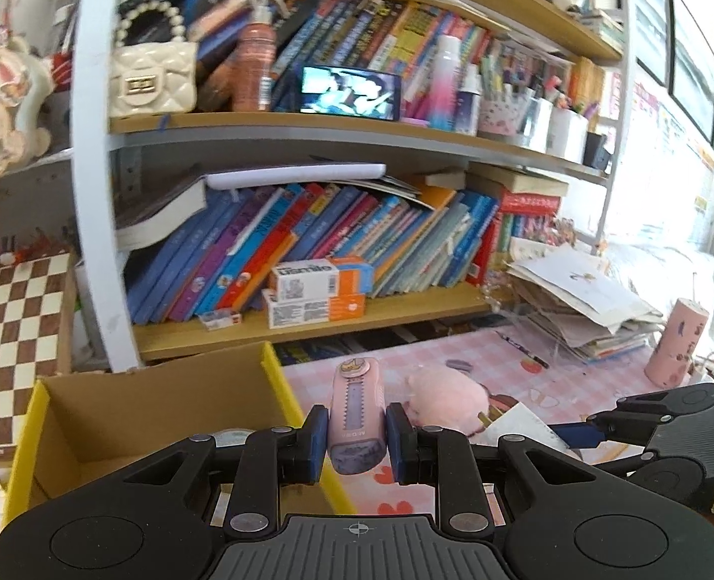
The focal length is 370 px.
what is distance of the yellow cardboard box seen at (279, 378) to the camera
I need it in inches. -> Estimated at 11.7 in.
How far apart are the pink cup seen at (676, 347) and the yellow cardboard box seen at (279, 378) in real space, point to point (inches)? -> About 25.8 in apart.
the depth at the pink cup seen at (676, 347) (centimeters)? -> 47.9 cm from the camera.
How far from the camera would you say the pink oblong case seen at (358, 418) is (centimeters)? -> That's 12.3 cm.
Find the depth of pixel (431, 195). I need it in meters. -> 0.635 m.
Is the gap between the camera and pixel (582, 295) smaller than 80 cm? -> Yes.
